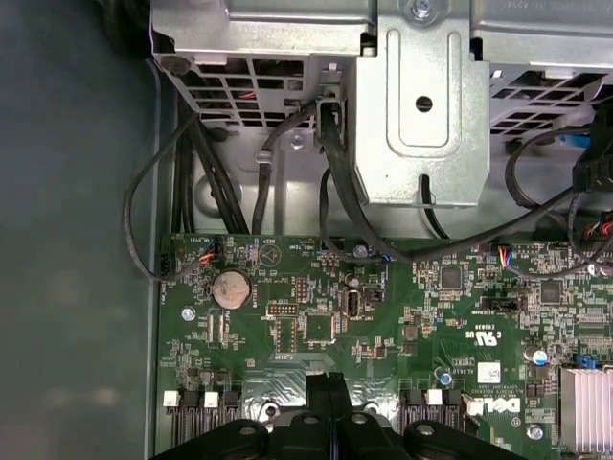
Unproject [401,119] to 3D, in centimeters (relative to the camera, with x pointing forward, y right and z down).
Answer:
(13.3, 3.4, -4.0)

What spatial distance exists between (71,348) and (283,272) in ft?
0.35

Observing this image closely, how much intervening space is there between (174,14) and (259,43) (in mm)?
31

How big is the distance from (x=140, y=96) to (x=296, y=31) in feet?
0.30

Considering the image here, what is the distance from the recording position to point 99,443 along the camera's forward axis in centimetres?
15.2

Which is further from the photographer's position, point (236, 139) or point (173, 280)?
point (236, 139)

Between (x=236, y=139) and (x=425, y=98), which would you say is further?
(x=236, y=139)

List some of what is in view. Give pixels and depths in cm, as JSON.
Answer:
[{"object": "metal drive cage", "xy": [421, 114], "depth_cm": 13.3}]

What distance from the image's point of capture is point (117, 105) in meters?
0.16

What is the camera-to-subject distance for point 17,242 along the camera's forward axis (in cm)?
10.4

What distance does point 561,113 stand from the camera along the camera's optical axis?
0.19 metres

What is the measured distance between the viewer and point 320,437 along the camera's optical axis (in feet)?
0.31

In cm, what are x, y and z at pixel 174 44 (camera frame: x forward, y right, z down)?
(13.5, -4.6, -6.8)

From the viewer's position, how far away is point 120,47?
0.502ft

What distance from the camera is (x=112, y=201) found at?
15.9cm

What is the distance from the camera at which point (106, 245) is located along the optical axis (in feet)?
0.51

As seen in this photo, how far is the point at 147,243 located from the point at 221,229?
0.04 m

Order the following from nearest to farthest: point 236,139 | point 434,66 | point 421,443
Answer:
point 421,443 < point 434,66 < point 236,139
